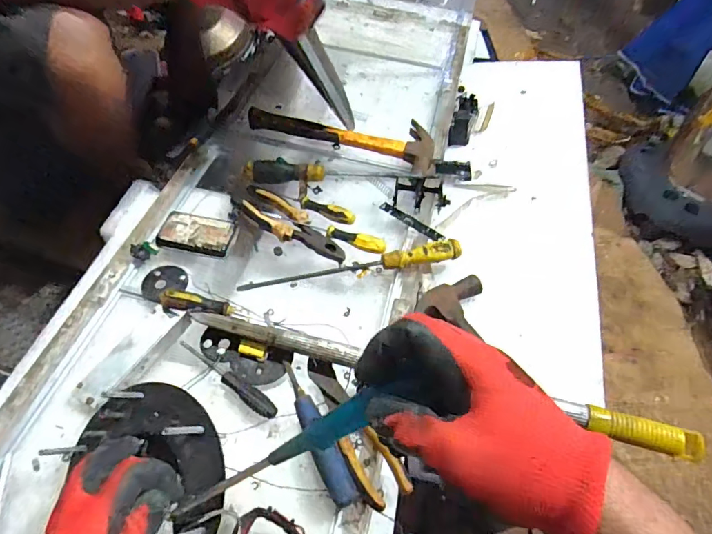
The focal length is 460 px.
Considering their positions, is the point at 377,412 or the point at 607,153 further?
the point at 607,153

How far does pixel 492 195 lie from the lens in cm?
70.9

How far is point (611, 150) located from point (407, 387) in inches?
49.23

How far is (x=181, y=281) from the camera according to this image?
1.927 feet

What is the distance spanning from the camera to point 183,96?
1.267 metres

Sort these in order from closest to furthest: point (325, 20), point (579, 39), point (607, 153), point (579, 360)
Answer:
point (579, 360) < point (325, 20) < point (607, 153) < point (579, 39)

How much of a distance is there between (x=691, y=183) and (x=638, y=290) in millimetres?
331

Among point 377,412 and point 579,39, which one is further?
point 579,39

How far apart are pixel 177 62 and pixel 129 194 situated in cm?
73.6

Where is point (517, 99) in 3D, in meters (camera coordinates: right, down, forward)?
(0.308, -0.319, 0.868)

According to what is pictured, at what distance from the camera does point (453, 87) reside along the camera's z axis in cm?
90.0

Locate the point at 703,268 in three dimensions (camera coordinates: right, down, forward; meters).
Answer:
(0.796, 0.004, 1.046)

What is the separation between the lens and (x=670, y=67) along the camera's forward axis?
4.371 feet

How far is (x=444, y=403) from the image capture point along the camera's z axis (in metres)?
0.253

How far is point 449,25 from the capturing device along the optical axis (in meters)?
1.045

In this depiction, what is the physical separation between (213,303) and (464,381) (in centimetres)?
38.1

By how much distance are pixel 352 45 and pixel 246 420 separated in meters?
0.808

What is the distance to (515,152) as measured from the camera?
777 millimetres

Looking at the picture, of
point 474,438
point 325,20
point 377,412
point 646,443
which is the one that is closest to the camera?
point 474,438

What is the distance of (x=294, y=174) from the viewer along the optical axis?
689 mm

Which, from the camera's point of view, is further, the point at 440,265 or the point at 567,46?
the point at 567,46

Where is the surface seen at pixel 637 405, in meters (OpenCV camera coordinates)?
(0.493, 0.243, 0.801)

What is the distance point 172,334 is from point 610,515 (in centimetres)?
45.3
